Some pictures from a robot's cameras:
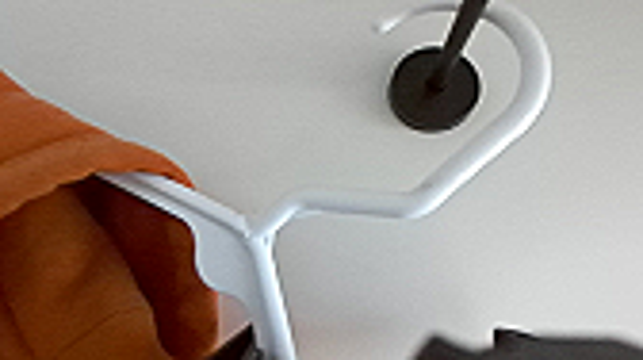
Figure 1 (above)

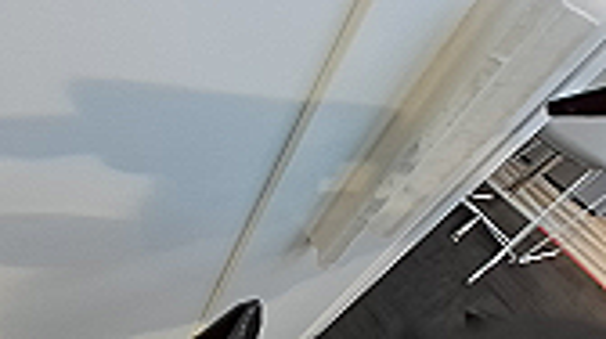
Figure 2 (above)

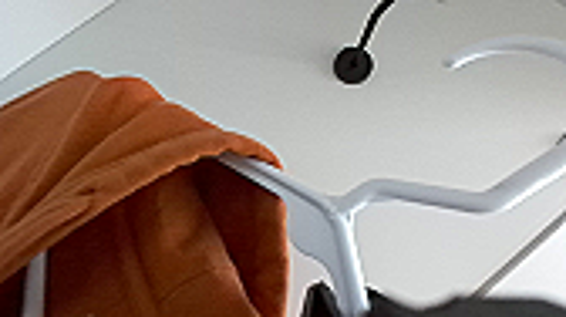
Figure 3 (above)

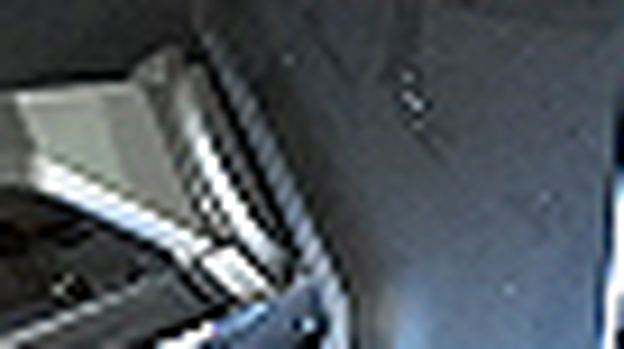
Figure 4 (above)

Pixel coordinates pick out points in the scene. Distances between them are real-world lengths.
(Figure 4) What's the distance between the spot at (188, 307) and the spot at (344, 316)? 2.8 inches
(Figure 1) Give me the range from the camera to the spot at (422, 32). 7.2 inches
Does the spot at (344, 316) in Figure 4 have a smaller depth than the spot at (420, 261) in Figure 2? yes
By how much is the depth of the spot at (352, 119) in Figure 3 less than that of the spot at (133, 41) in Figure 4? 5.6 inches
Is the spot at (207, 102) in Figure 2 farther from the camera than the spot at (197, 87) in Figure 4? no
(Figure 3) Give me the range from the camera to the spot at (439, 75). 13.1 inches
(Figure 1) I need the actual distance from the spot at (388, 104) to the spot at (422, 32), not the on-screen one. 1.8 inches
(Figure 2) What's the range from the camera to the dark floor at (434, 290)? 59.1 inches
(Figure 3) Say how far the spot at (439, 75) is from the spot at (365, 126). 4.0 inches
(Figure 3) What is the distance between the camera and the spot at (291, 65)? 13.1 inches
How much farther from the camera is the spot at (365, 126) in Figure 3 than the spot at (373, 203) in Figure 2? 4.8 inches
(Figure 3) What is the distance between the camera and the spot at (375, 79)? 13.0 inches
